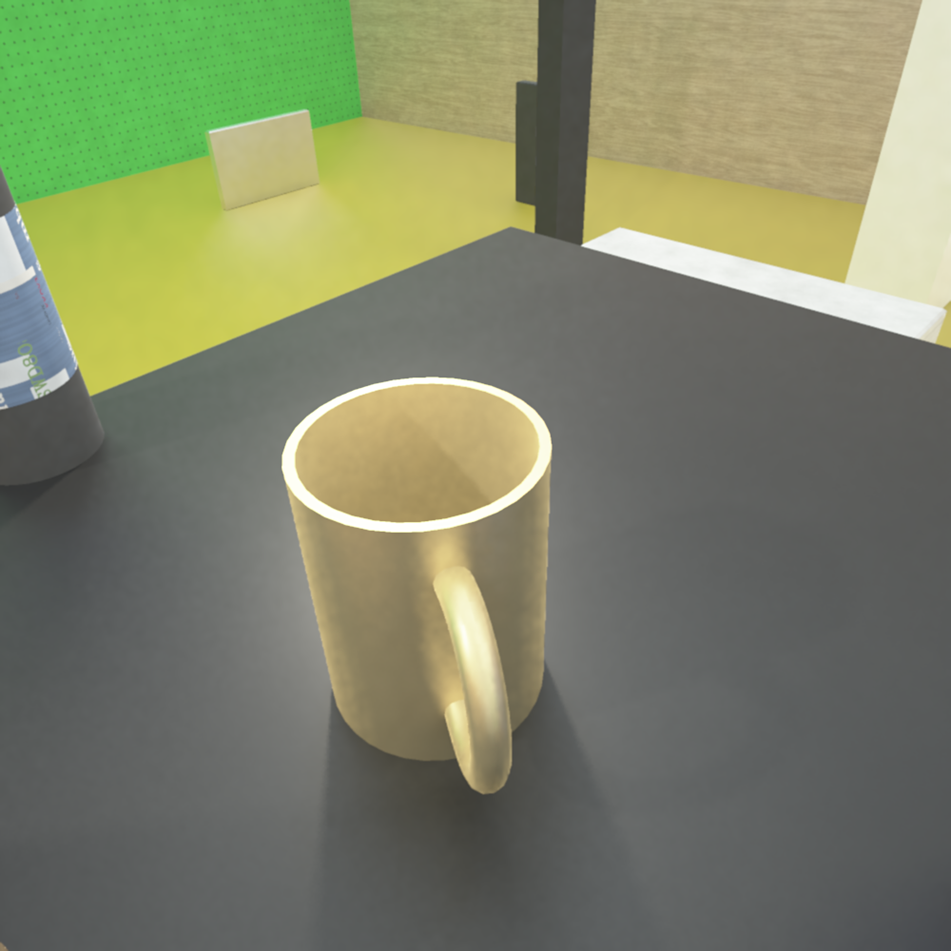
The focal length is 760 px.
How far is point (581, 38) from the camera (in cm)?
209.6
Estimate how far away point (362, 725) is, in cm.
23.3
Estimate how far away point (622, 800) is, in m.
0.22
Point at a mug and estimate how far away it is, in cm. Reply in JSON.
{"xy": [407, 567], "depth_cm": 18.4}
